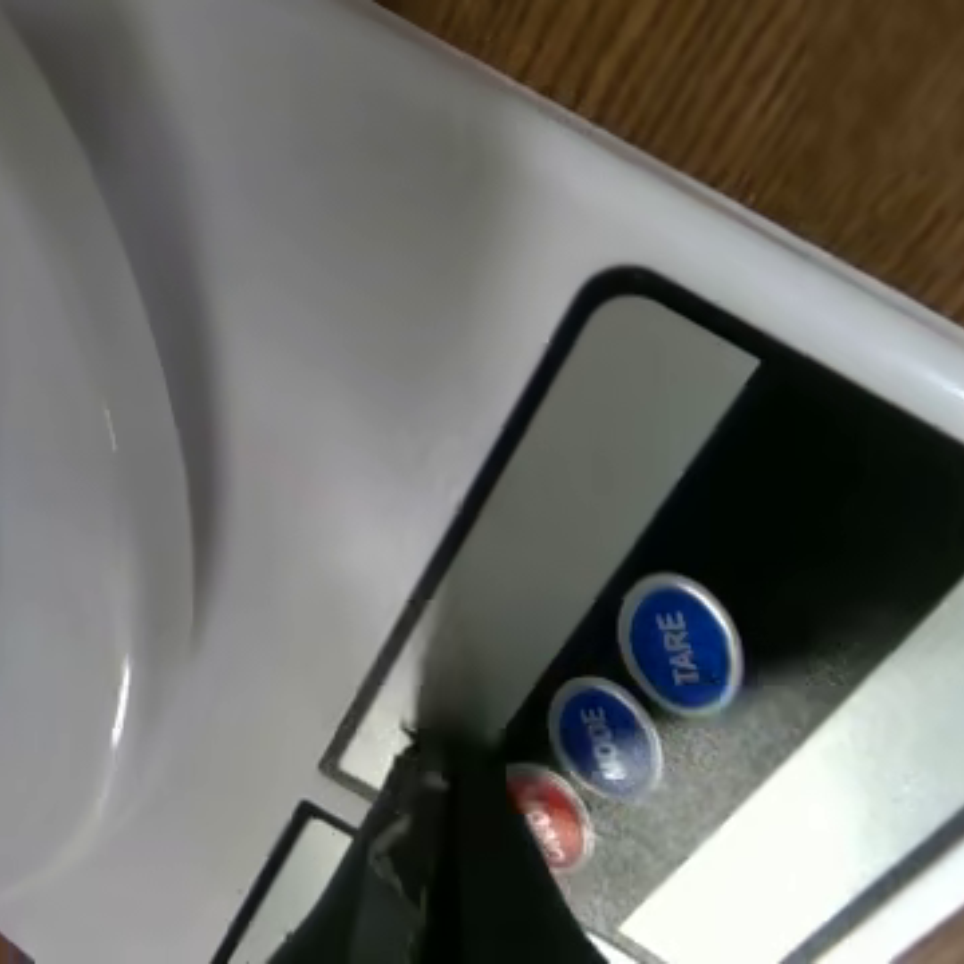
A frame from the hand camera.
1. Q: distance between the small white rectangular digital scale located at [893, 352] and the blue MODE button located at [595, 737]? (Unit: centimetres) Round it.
5 centimetres
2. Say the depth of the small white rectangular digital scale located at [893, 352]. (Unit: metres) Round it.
0.07 metres
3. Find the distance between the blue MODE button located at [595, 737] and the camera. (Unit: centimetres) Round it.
9 centimetres
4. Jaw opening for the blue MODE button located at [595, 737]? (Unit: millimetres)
14 millimetres
